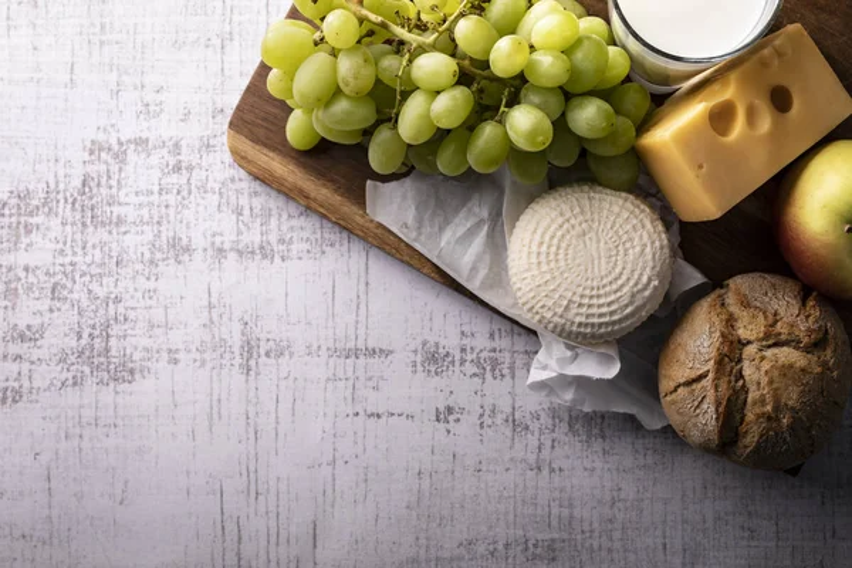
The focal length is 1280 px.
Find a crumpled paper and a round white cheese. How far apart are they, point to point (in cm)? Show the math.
Crumpled paper: pixel (480, 266), depth ≈ 62.3 cm
Round white cheese: pixel (590, 263), depth ≈ 59.1 cm
Gap across the image ≈ 4.9 cm
Depth gap = 62.3 − 59.1 = 3.2 cm
Total distance = √(gap across the image² + depth gap²) = √(4.9² + 3.2²) = 5.9 cm
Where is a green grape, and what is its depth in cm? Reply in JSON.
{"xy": [587, 63], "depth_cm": 56.1}
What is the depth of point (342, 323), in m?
0.661
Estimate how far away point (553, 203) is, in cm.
60.1
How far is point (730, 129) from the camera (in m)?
0.583
